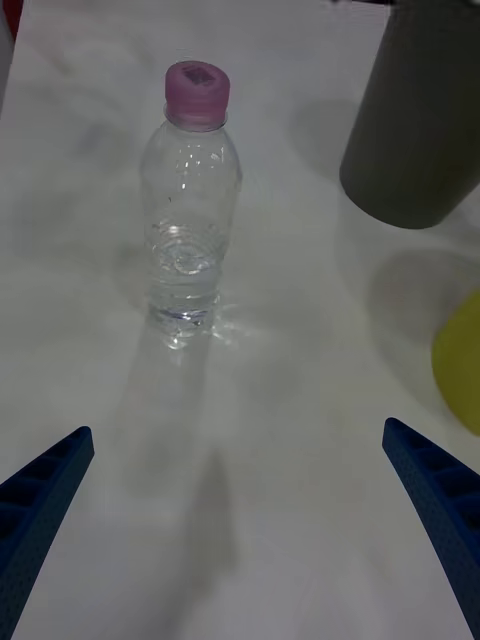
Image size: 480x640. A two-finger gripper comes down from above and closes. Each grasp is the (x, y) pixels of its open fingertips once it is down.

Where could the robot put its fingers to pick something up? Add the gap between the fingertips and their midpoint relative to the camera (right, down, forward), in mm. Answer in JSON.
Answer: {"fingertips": [[142, 144], [244, 126]], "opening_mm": 61, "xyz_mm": [-21, -101, 211]}

